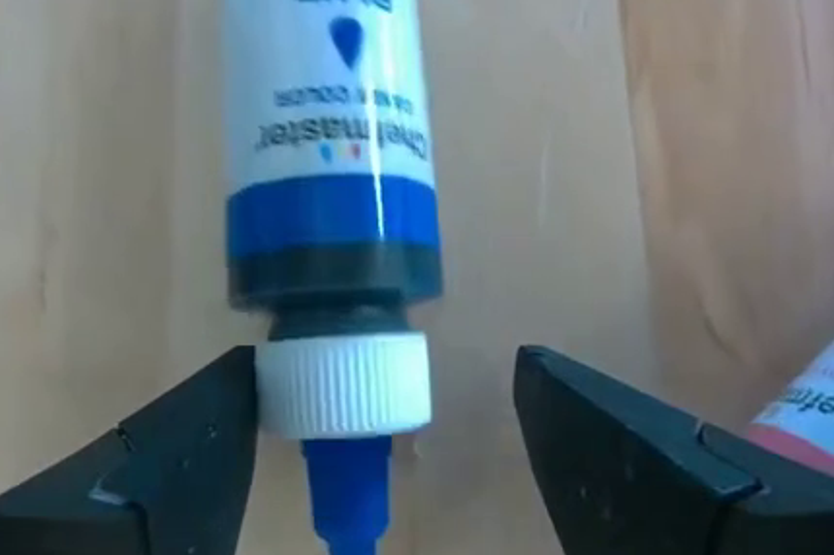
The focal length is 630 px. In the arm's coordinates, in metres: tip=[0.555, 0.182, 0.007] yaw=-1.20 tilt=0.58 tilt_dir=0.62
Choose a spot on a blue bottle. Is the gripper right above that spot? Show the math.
Blue bottle: pixel (334, 229)
Spot straight below the gripper: (405, 383)
Gap right in the image ≈ -0.008 m
Gap up in the image ≈ 0.020 m
Image right, in the arm's axes = (cos(yaw), sin(yaw)) = (cos(-1.20), sin(-1.20)) = (0.362, -0.932)
Image up, in the arm's axes = (-sin(yaw), cos(yaw)) = (0.932, 0.362)
Move = gap right · image right + gap up · image up = -0.008 · (0.362, -0.932) + 0.020 · (0.932, 0.362) = (0.016, 0.015) m
Goal = tip + move = (0.555, 0.182) + (0.016, 0.015) = (0.571, 0.197) m
Length of the move = √(0.016² + 0.015²) = 0.022 m
Lined up (within 0.02 m)? 0.022 ≥ 0.02, so no
